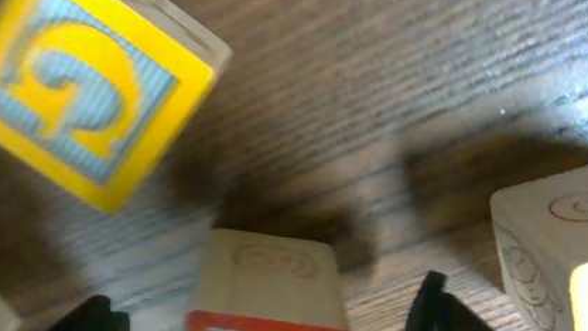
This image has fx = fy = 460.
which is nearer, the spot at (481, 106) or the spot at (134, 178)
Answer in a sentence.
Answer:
Between the spot at (481, 106) and the spot at (134, 178), the one closer to the camera is the spot at (134, 178).
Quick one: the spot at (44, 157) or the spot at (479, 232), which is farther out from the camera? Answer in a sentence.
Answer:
Ranking the spot at (479, 232) and the spot at (44, 157) by depth, the farther comes out as the spot at (479, 232).
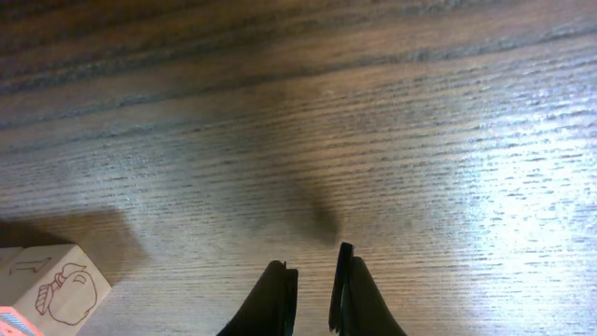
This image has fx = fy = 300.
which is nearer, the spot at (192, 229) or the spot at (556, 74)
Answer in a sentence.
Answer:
Between the spot at (192, 229) and the spot at (556, 74), the one closer to the camera is the spot at (556, 74).
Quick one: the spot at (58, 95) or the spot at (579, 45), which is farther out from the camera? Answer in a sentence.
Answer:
Ranking the spot at (579, 45) and the spot at (58, 95) by depth, the farther comes out as the spot at (58, 95).
